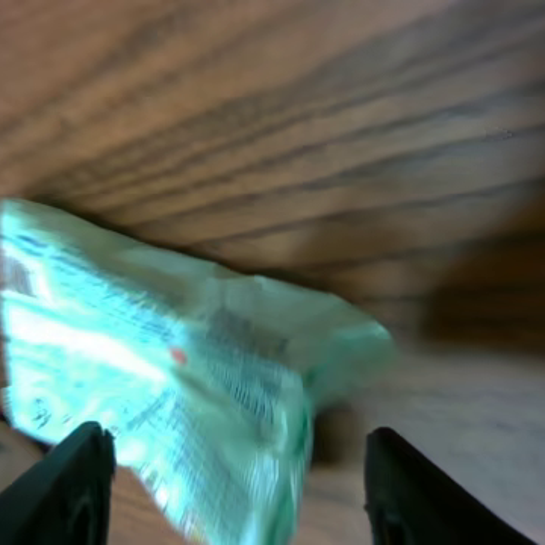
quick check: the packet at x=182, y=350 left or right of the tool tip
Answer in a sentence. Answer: The side of the gripper that the packet at x=182, y=350 is on is the left.
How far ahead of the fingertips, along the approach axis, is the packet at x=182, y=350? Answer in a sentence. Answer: In the pointing direction, the distance still to close between the jaws and the packet at x=182, y=350 is 2.6 centimeters.
